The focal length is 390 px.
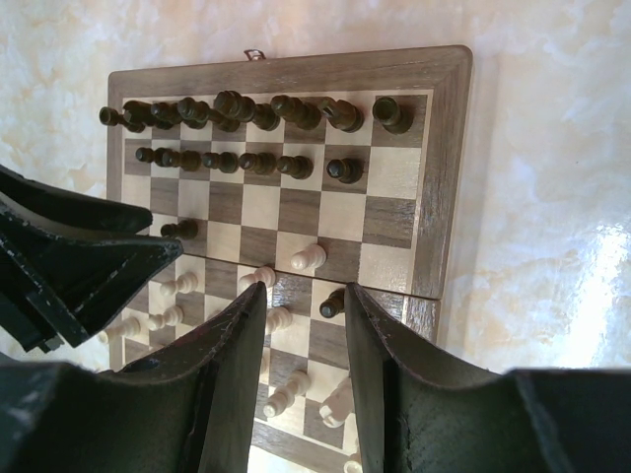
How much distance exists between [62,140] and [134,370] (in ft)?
1.37

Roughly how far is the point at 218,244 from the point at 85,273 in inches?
3.91

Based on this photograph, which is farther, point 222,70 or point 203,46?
point 203,46

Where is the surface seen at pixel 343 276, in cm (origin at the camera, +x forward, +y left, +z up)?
(25.2, -1.8, -2.4)

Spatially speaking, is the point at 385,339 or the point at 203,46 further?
the point at 203,46

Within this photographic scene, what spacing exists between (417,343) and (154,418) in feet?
0.20

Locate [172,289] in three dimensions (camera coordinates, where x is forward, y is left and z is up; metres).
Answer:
(0.284, 0.105, -0.036)

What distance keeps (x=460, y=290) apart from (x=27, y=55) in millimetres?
486

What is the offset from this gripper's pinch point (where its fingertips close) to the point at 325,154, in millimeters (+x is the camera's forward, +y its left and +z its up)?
(99, -10, 75)

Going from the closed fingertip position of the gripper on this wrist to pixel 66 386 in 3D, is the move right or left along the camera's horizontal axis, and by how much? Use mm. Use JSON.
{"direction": "left", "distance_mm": 18}

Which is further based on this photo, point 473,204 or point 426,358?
point 473,204

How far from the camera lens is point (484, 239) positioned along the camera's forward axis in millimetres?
238

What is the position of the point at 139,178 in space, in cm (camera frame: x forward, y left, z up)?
(32.0, 14.6, 5.1)

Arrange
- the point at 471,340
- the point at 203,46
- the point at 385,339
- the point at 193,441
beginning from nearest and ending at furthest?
the point at 193,441 < the point at 385,339 < the point at 471,340 < the point at 203,46

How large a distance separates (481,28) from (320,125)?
0.362 ft

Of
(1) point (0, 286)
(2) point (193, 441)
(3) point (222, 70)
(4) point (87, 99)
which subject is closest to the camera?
(2) point (193, 441)

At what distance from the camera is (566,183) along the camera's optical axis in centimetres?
21.6

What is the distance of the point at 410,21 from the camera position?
0.794 ft

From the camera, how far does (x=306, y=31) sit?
0.27 meters

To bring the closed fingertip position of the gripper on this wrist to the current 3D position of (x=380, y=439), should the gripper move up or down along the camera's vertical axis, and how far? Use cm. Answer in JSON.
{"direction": "down", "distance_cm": 1.9}

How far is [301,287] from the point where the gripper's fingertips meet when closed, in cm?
11.7

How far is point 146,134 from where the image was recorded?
0.31 meters

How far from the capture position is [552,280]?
8.82 inches

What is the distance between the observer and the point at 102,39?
0.36 metres

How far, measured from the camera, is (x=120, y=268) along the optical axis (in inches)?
8.89

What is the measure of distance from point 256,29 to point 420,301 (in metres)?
0.23

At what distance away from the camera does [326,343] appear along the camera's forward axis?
26.2 cm
